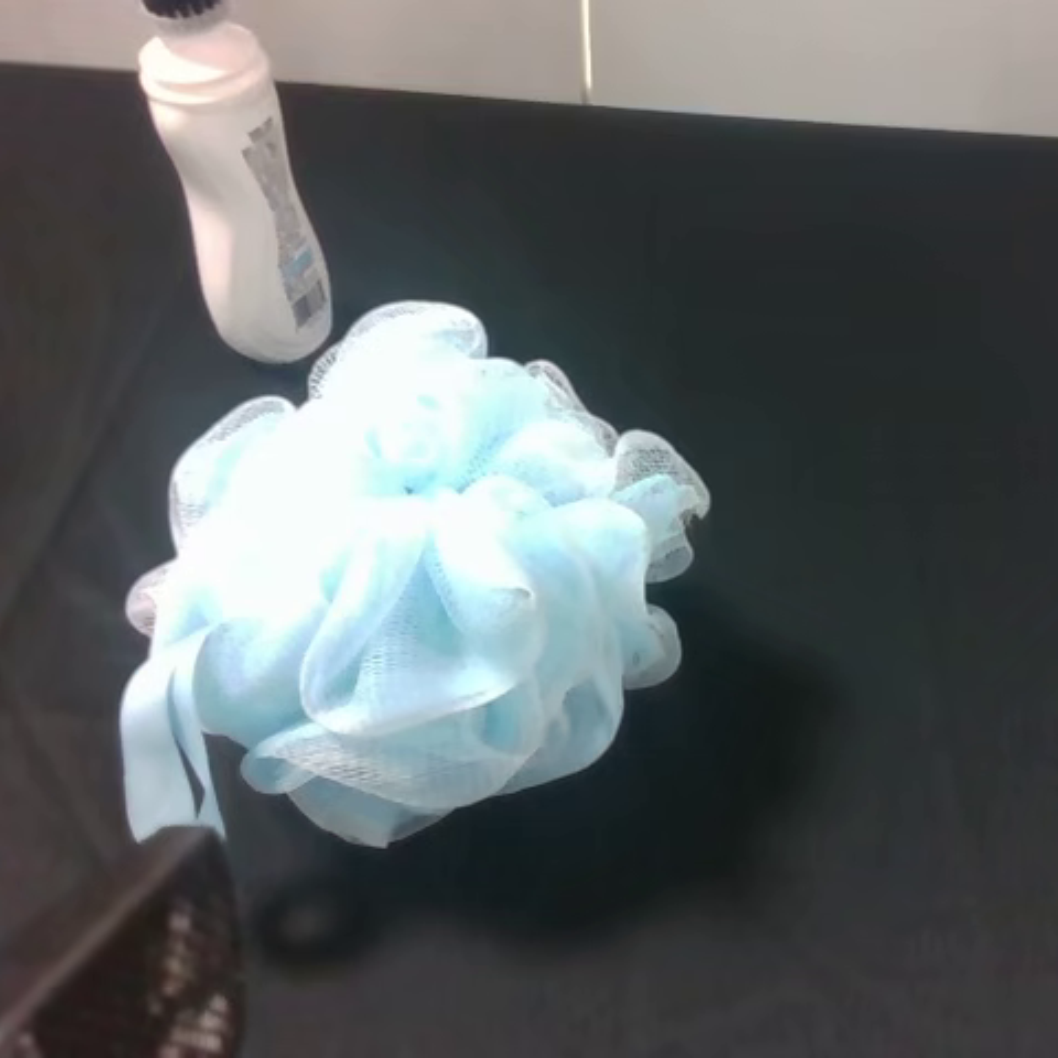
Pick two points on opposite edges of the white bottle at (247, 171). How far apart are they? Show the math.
True size ≈ 3.6 cm
Endpoints: (184, 190), (288, 160)
Size in the image = sqrt((288 - 184)^2 + (190 - 160)^2) = 108 px
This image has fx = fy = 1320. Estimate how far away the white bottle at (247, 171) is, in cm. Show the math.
Depth = focal length * true size / size in the image = 1320 * 3.6 / 108 = 44.0 cm
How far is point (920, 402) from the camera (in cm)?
52.5
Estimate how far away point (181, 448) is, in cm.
48.2
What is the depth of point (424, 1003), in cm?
36.2
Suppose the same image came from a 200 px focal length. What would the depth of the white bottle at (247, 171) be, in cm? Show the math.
Depth = focal length * true size / size in the image = 200 * 3.6 / 108 = 6.7 cm
